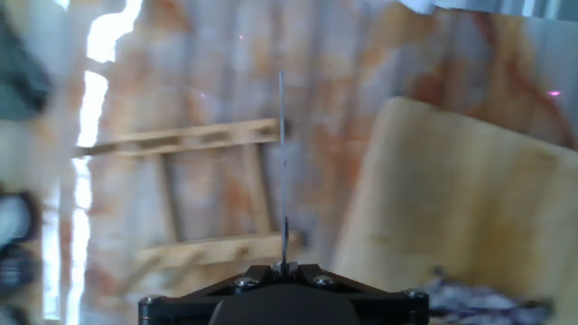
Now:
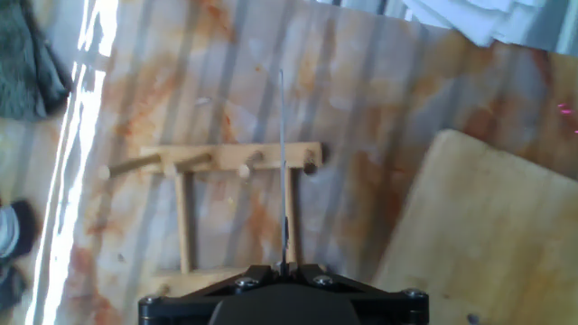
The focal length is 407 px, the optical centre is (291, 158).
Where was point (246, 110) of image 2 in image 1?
[209, 95]
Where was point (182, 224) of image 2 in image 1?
[163, 202]
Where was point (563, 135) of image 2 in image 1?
[510, 92]
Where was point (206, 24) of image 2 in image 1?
[161, 18]
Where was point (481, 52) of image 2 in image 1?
[423, 20]
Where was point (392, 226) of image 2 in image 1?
[353, 190]
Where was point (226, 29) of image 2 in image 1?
[180, 20]
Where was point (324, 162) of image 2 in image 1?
[287, 136]
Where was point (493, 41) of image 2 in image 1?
[434, 7]
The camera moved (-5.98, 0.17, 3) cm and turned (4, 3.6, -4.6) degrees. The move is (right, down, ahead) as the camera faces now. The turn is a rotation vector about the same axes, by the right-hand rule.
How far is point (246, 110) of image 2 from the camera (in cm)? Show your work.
Same point in image 1: (209, 95)
Lens distortion: small
With the camera's turn undone = (209, 95) rotated by (-4, -3.6, 4.6) degrees = (187, 116)
Disparity in x = 187 - 246 = -59 px
Pixels from centre = 187 - 291 = -104 px
Depth = (focal length * move right - pixels from centre * move ahead) / disparity = (407 * (-5.98) - (-104) * 3) / (-59) = (-2433.86 - (-312)) / (-59) = -2121.86 / (-59) = 36.0 cm
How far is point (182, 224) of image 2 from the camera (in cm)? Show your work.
Same point in image 1: (163, 202)
Lens distortion: small
With the camera's turn undone = (163, 202) rotated by (-4, -3.6, 4.6) degrees = (129, 220)
Disparity in x = 129 - 182 = -53 px
Pixels from centre = 129 - 291 = -162 px
Depth = (focal length * move right - pixels from centre * move ahead) / disparity = (407 * (-5.98) - (-162) * 3) / (-53) = (-2433.86 - (-486)) / (-53) = -1947.86 / (-53) = 36.8 cm
